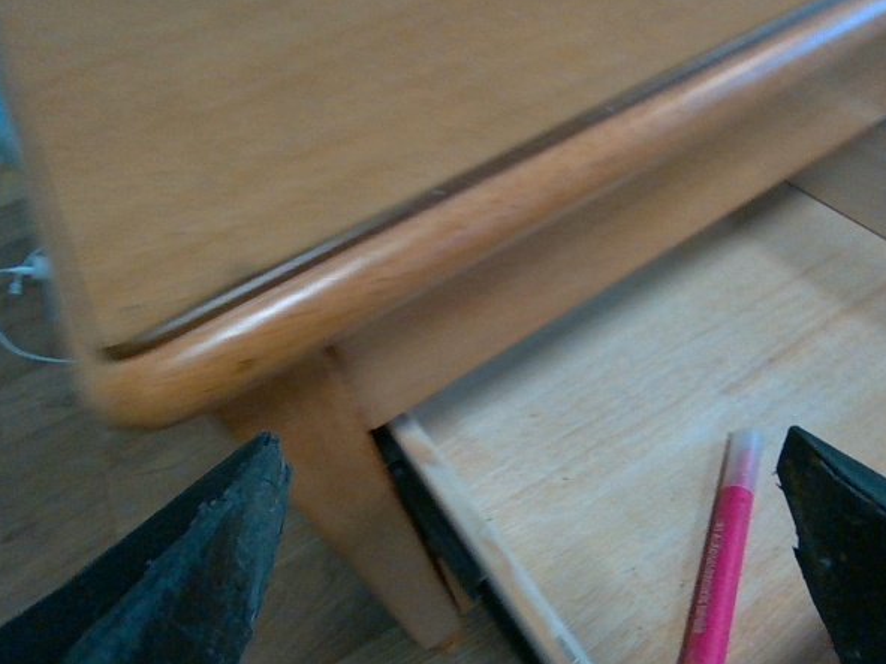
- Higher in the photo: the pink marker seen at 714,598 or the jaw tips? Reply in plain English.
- In the photo, the jaw tips appear higher than the pink marker seen at 714,598.
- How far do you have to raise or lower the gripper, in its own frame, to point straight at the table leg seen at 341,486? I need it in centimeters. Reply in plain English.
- The up/down move of the end effector in its own frame that lines it up with the table leg seen at 341,486 is 9.4 centimeters down.
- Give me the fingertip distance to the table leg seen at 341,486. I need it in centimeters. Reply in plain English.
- The table leg seen at 341,486 is located 14.4 centimeters from the end effector's fingertips.
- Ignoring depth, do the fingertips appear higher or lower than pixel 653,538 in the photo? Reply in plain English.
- In the photo, the fingertips appear higher than pixel 653,538.
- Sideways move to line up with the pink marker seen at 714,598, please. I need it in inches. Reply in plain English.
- The sideways correction needed to align the end effector with the pink marker seen at 714,598 is 4.1 inches right.
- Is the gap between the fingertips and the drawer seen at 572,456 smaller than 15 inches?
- Yes.
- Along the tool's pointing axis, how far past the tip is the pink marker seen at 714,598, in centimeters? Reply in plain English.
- Only counting the approach direction, the pink marker seen at 714,598 is forward of the fingertip plane by 9.7 centimeters.
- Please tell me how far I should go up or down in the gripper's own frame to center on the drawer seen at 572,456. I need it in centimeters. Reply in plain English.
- For the arm to point straight at the drawer seen at 572,456, its up/down shift in the tool frame is 15.1 centimeters down.
